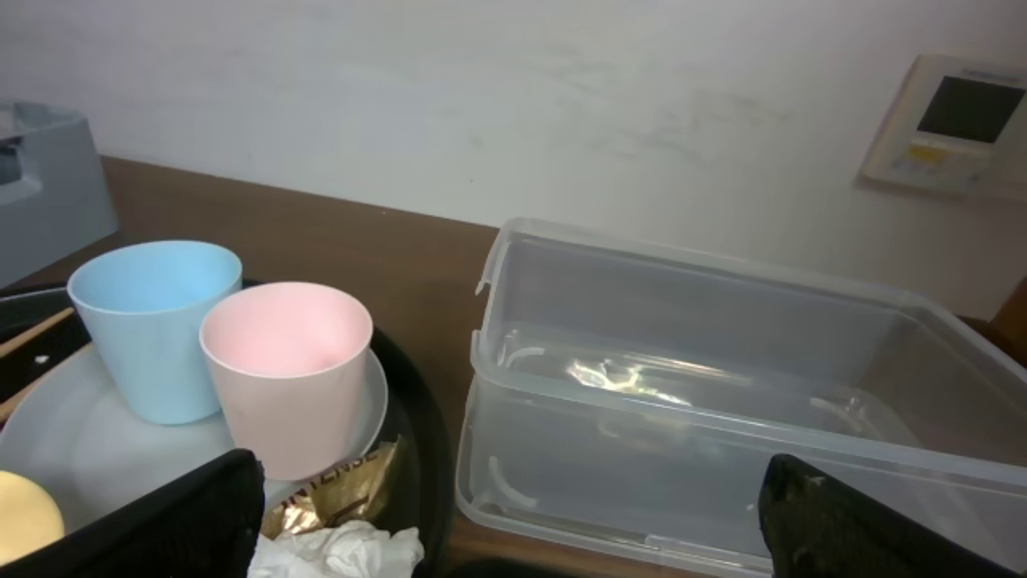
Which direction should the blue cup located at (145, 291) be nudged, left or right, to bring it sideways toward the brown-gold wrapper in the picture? right
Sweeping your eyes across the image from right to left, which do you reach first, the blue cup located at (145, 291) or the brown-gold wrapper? the brown-gold wrapper
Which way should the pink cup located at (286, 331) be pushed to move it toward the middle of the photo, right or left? right
